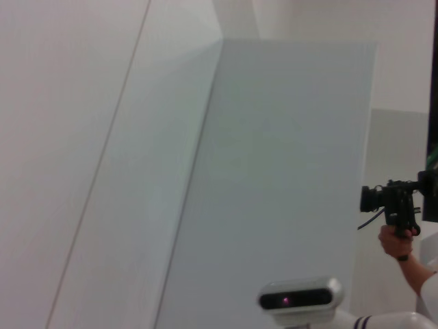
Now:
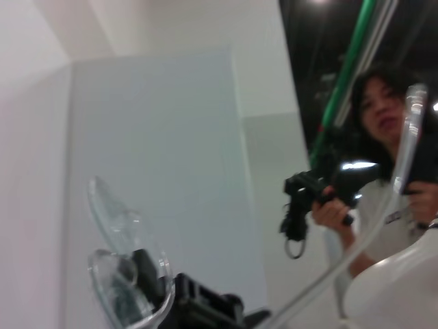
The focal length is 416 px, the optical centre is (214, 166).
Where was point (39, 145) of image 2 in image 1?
[187, 112]
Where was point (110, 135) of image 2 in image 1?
[244, 112]
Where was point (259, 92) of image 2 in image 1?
[391, 86]
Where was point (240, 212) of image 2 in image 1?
[349, 209]
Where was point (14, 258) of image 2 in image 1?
[155, 202]
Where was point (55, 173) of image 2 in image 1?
[193, 137]
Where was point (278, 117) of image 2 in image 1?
[406, 115]
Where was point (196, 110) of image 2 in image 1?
[327, 103]
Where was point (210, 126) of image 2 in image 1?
[338, 121]
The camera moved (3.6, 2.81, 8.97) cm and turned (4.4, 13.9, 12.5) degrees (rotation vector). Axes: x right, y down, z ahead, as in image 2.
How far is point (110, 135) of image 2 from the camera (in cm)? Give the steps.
In image 1: (244, 112)
Lens distortion: small
Corrected for the turn = (244, 112) rotated by (-4.4, -13.9, -12.5) degrees = (134, 149)
Parallax in x = 134 − 110 = 24 px
Pixels from centre = 134 − 214 = -80 px
Depth = (focal length × move right − pixels from centre × move ahead) ÷ parallax = (416 × 3.6 − (-80) × 8.97) ÷ 24 = (1497.6 − (-717.6)) ÷ 24 = 2215.2 ÷ 24 = 92.3 cm
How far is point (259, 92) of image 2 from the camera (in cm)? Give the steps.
In image 1: (391, 86)
Lens distortion: small
Corrected for the turn = (391, 86) rotated by (-4.4, -13.9, -12.5) degrees = (264, 100)
Parallax in y = 100 − 92 = 8 px, too small to triangulate
Depth ≈ 228.7 cm
